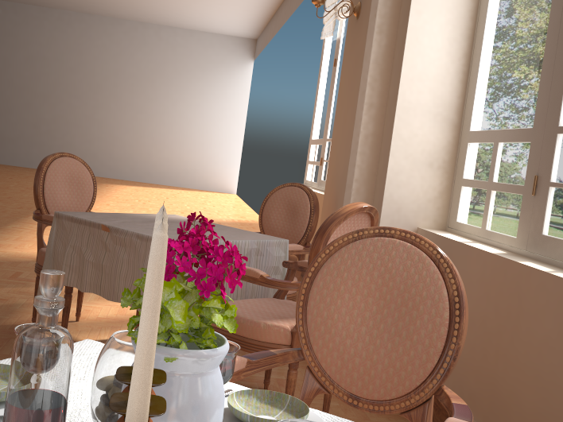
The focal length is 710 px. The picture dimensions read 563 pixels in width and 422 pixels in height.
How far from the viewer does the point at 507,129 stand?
10.2 feet

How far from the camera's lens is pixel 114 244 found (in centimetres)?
294

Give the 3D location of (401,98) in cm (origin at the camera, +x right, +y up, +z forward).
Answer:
(60, 57, 357)

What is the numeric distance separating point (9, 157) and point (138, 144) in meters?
3.20

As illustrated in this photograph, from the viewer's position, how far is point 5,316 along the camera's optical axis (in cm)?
382

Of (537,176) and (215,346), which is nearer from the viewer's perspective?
(215,346)

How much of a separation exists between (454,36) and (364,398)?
2.47 m

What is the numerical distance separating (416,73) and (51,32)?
1545 centimetres

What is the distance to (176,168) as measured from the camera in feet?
58.6

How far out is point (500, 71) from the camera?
326 centimetres

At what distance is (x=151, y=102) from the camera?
57.8 ft

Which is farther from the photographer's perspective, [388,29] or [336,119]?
[336,119]

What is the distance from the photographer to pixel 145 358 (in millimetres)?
467

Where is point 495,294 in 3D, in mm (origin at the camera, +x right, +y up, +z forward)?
(807, -315, 2713)

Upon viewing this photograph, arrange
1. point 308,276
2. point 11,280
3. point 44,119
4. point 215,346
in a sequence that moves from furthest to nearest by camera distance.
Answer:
1. point 44,119
2. point 11,280
3. point 308,276
4. point 215,346

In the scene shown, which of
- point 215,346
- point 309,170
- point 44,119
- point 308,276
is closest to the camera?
point 215,346

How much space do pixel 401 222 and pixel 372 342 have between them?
83.3 inches

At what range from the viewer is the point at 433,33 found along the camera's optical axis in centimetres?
356

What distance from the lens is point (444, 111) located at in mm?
3610

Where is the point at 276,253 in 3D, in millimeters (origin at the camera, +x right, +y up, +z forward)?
(-25, -195, 3279)

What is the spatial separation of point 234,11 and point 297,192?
37.7 feet

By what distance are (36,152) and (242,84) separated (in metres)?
5.44

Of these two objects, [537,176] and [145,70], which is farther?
[145,70]
